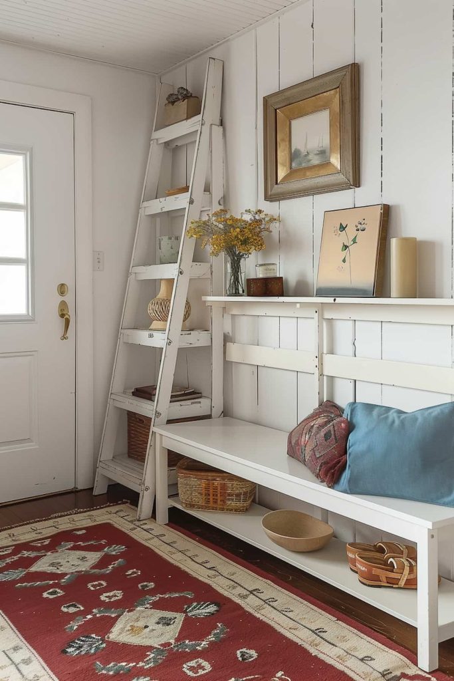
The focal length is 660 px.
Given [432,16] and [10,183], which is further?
[10,183]

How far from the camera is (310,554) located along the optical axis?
237 cm

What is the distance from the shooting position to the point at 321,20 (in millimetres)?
2676

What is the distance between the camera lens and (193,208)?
316 centimetres

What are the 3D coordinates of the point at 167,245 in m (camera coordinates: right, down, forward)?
(-0.30, -0.49, 3.37)

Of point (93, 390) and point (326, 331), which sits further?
point (93, 390)

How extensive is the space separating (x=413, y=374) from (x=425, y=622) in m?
0.83

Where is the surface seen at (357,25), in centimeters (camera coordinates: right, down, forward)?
(50, -120, 251)

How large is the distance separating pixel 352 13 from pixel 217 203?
105cm

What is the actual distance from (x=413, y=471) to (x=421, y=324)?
0.57 m

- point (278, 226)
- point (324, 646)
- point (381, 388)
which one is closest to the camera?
point (324, 646)

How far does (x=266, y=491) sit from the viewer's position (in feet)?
9.91

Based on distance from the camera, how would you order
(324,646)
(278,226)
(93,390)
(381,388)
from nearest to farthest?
(324,646) < (381,388) < (278,226) < (93,390)

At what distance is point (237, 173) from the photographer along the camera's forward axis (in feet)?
10.4

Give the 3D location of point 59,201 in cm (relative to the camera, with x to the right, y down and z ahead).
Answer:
(-87, -72, 342)

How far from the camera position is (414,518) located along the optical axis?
1.83 meters

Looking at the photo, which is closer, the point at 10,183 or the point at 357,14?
the point at 357,14

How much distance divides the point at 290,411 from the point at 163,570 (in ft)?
2.83

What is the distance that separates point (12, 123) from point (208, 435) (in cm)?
183

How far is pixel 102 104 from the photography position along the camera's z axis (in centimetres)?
354

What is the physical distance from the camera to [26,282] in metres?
3.33

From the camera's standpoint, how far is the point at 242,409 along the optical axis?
3195 mm

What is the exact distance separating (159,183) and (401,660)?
265 centimetres
